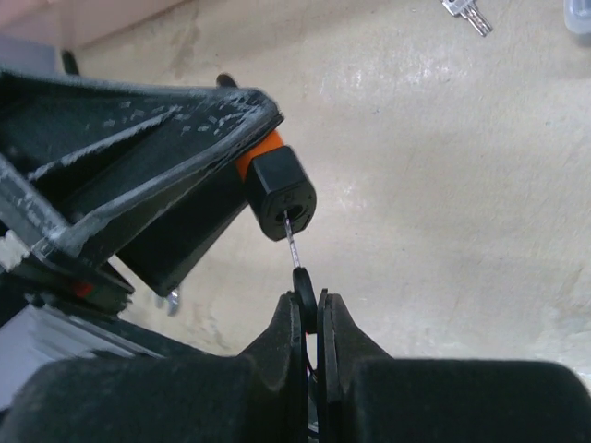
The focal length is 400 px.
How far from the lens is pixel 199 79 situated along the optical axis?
422mm

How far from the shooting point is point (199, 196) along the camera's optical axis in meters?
0.18

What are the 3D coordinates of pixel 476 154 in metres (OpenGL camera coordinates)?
(0.122, 0.045, -0.262)

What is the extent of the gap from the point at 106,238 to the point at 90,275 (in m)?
0.02

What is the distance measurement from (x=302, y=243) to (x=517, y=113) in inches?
7.48

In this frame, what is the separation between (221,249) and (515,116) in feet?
0.93

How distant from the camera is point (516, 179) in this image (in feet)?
0.81

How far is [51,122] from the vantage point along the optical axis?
134mm

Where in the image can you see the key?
(292, 244)

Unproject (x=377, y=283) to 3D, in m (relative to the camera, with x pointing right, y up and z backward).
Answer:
(0.063, -0.048, -0.306)

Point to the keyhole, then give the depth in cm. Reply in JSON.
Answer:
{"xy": [292, 212], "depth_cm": 15.4}

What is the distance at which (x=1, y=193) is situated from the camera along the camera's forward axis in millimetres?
108

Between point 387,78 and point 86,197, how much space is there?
0.789 feet

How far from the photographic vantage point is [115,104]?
0.14m

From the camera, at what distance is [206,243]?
18.0cm

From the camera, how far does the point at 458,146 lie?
26.9cm

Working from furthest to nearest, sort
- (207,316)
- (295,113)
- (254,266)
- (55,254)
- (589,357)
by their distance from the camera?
1. (207,316)
2. (254,266)
3. (295,113)
4. (589,357)
5. (55,254)

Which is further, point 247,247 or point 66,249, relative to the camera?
point 247,247

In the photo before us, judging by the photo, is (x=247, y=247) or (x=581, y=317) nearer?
(x=581, y=317)
